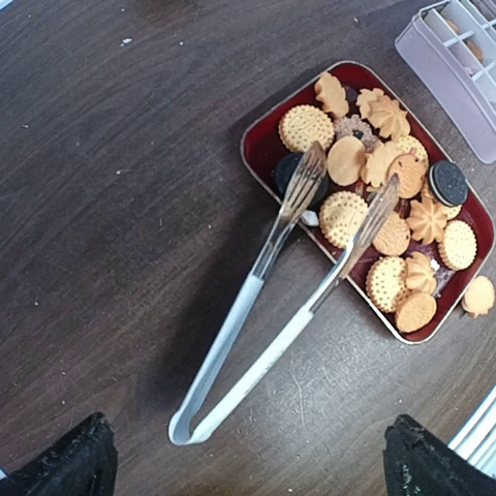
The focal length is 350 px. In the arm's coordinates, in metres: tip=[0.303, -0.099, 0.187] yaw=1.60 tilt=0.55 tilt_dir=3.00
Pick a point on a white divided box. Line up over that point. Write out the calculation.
White divided box: at (461, 41)
Going straight down, the gripper lands at: (226, 356)
Offset right in the picture ~ 0.243 m
Offset up in the picture ~ 0.311 m
Picture right, in the arm's axes = (cos(yaw), sin(yaw)) = (cos(1.60), sin(1.60)) = (-0.029, 1.000)
Picture up, in the arm's axes = (-sin(yaw), cos(yaw)) = (-1.000, -0.029)
Move = offset right * picture right + offset up * picture up = 0.243 * (-0.029, 1.000) + 0.311 * (-1.000, -0.029) = (-0.318, 0.234) m
Target = tip + move = (0.303, -0.099) + (-0.318, 0.234) = (-0.015, 0.135) m
Length of the move = sqrt((-0.318)**2 + 0.234**2) = 0.395 m
Lined up before the move (within 0.02 m)? 0.395 >= 0.02, so no
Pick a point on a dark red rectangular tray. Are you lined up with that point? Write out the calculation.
Dark red rectangular tray: at (264, 149)
Going straight down, the gripper lands at: (226, 356)
Offset right in the picture ~ 0.030 m
Offset up in the picture ~ 0.169 m
Picture right, in the arm's axes = (cos(yaw), sin(yaw)) = (cos(1.60), sin(1.60)) = (-0.029, 1.000)
Picture up, in the arm's axes = (-sin(yaw), cos(yaw)) = (-1.000, -0.029)
Move = offset right * picture right + offset up * picture up = 0.030 * (-0.029, 1.000) + 0.169 * (-1.000, -0.029) = (-0.170, 0.025) m
Target = tip + move = (0.303, -0.099) + (-0.170, 0.025) = (0.133, -0.074) m
Length of the move = sqrt((-0.170)**2 + 0.025**2) = 0.172 m
Lined up (within 0.02 m)? 0.172 >= 0.02, so no
